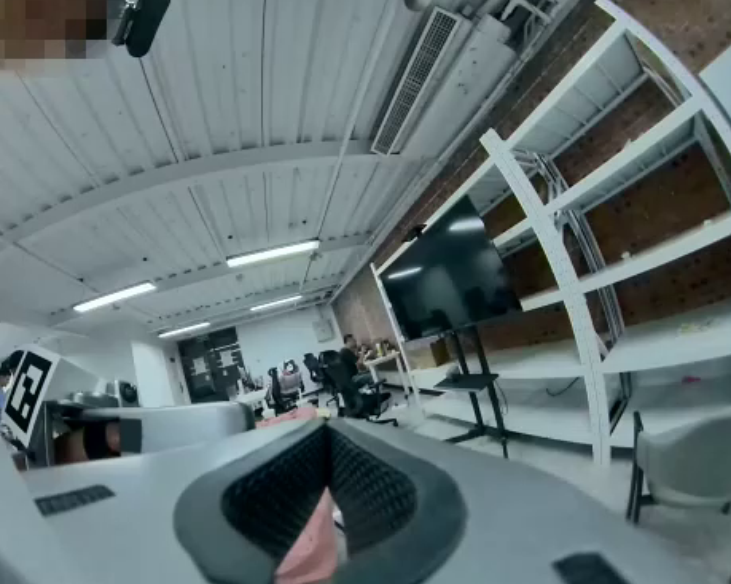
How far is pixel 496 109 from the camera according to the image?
161.7 cm

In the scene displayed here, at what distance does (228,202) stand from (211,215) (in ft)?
0.879

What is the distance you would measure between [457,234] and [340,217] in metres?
2.177

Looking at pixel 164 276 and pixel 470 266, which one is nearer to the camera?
pixel 470 266

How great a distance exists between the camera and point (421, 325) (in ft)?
6.375

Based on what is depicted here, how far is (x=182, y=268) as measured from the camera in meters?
2.720

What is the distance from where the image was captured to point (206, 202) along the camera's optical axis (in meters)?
1.971

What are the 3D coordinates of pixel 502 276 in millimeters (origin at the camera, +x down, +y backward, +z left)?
(-87, -1209, -728)

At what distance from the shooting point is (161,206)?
167.6 cm

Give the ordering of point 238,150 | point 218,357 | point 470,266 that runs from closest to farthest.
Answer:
1. point 470,266
2. point 238,150
3. point 218,357

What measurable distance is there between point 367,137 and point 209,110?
1.383 meters

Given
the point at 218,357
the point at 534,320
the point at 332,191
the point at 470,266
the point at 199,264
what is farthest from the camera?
the point at 218,357

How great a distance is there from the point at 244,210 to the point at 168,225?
83.0 centimetres

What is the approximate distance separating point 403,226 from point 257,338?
143.46 inches

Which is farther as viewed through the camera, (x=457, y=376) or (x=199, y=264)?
(x=199, y=264)

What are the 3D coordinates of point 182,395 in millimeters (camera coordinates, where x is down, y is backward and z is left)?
(2188, -3900, 3802)

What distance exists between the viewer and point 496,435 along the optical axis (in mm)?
1673

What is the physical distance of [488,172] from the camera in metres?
1.336

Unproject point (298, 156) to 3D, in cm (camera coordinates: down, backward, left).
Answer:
(-112.1, -177.6, 52.3)

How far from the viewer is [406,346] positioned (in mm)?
2721

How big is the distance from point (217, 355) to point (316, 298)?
245.1 centimetres

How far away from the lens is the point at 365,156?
2.037 metres

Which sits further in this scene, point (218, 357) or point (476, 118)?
point (218, 357)
